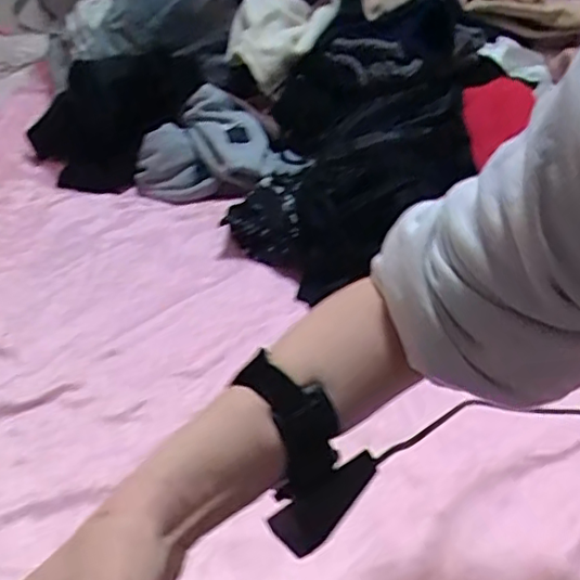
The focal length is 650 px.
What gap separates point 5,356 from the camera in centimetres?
76.2

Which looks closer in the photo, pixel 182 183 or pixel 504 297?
pixel 504 297

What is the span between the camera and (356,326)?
38.1 cm

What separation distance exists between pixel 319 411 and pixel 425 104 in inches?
33.28

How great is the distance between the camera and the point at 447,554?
546 millimetres

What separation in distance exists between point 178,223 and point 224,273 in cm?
16.4

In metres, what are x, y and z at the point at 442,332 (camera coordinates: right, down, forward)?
(0.083, 0.023, 0.353)

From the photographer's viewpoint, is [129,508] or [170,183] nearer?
[129,508]

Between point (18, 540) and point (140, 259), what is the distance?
0.433 metres

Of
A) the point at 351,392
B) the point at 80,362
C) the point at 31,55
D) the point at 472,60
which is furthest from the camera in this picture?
the point at 31,55

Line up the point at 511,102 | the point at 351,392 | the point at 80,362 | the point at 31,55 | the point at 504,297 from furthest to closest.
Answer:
1. the point at 31,55
2. the point at 511,102
3. the point at 80,362
4. the point at 351,392
5. the point at 504,297

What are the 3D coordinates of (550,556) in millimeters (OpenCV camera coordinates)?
(214, 219, 537)

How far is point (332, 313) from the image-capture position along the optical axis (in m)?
0.390

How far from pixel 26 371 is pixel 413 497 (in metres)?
0.451

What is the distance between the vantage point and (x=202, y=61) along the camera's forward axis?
3.966ft

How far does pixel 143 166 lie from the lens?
1.070 metres

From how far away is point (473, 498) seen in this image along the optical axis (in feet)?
1.899

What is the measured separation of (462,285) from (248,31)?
36.72 inches

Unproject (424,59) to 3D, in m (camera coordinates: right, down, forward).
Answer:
(0.229, -0.394, 1.100)

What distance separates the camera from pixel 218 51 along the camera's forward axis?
1227 mm

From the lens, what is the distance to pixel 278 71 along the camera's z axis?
1148 millimetres

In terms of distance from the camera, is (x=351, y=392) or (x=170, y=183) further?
(x=170, y=183)

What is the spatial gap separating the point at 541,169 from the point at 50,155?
98.9 centimetres
